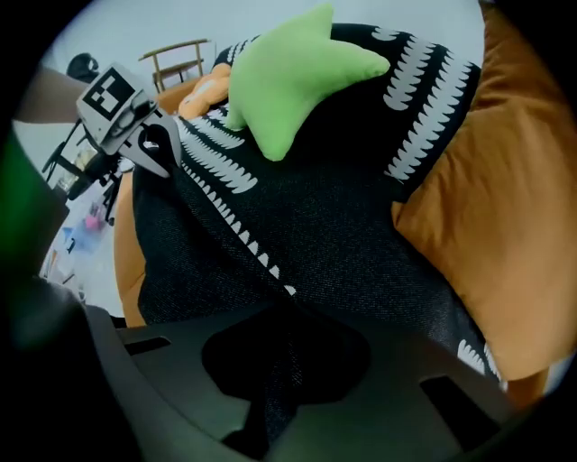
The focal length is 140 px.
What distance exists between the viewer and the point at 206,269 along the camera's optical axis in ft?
0.462

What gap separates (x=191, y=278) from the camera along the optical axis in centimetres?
13.5

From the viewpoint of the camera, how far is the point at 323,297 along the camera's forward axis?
125 mm

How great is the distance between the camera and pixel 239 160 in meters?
0.235

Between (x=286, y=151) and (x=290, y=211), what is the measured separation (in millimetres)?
143

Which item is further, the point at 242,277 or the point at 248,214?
the point at 248,214

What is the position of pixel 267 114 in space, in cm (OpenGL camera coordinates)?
(-3.9, 20.3, -18.7)

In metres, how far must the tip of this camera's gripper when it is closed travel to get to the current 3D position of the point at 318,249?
0.069

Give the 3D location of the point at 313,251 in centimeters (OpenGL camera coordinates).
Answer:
(2.6, -2.0, -15.0)

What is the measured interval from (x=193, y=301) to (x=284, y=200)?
0.170 metres

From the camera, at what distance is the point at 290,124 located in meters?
0.203

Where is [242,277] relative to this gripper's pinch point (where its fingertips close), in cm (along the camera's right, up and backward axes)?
(-4.4, 0.6, -3.1)

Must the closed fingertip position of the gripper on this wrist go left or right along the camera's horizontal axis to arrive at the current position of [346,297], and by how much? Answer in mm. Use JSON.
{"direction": "right", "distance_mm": 63}

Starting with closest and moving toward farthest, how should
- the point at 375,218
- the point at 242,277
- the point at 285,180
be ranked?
the point at 242,277, the point at 375,218, the point at 285,180

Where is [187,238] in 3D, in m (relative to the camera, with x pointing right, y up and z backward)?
(-0.139, -0.007, -0.160)

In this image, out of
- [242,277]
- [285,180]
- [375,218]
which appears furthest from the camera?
[285,180]

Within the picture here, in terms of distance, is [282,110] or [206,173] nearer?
[282,110]

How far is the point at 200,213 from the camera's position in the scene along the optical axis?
0.586 feet

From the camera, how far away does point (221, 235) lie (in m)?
0.162

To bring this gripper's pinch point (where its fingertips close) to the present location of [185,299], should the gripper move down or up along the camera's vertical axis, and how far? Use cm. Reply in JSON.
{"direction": "down", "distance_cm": 2.1}

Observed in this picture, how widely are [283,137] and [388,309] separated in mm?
295

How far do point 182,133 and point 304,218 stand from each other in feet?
1.487

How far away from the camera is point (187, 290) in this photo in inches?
5.04

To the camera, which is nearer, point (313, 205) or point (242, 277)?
point (242, 277)

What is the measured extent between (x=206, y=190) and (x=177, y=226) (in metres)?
0.074

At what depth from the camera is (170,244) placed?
155 mm

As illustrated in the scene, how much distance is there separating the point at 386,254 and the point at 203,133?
485 mm
